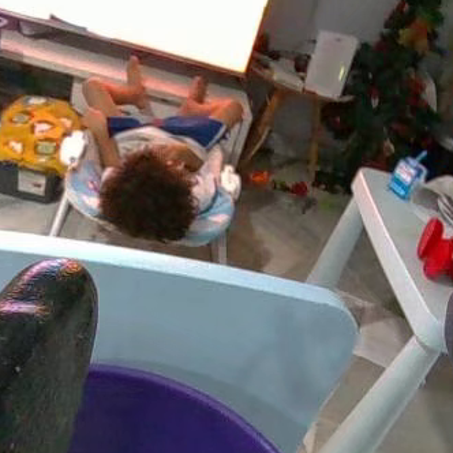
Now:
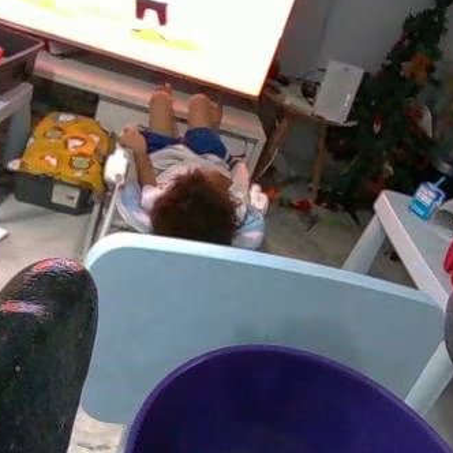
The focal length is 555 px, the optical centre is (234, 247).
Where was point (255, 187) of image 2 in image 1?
[228, 168]
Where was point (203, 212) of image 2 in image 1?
[151, 192]
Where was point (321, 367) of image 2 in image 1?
[167, 388]
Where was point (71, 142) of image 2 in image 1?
[38, 126]
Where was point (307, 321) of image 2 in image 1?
[170, 327]
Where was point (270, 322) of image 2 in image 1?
[121, 329]
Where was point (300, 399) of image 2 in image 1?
[150, 425]
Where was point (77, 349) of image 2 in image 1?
on the gripper
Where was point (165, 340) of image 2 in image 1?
out of view
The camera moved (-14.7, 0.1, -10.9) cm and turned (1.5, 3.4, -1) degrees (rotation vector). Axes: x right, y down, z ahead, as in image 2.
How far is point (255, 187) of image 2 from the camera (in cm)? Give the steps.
In image 1: (228, 168)
Lens distortion: small
Without the rotation = (228, 168) rotated by (-1.5, -3.4, 1) degrees = (196, 182)
Disparity in x = 196 - 255 = -59 px
Pixels from centre = 196 - 234 = -38 px
Depth = (focal length * move right - pixels from centre * move ahead) / disparity = (555 * (-14.7) - (-38) * (-10.9)) / (-59) = (-8158.5 - 414.2) / (-59) = -8572.7 / (-59) = 145.3 cm
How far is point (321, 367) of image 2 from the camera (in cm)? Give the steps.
In image 1: (167, 388)
Lens distortion: small
Without the rotation = (167, 388) rotated by (-1.5, -3.4, 1) degrees = (130, 403)
Disparity in x = 130 - 321 = -191 px
Pixels from centre = 130 - 234 = -104 px
Depth = (focal length * move right - pixels from centre * move ahead) / disparity = (555 * (-14.7) - (-104) * (-10.9)) / (-191) = (-8158.5 - 1133.6) / (-191) = -9292.1 / (-191) = 48.6 cm
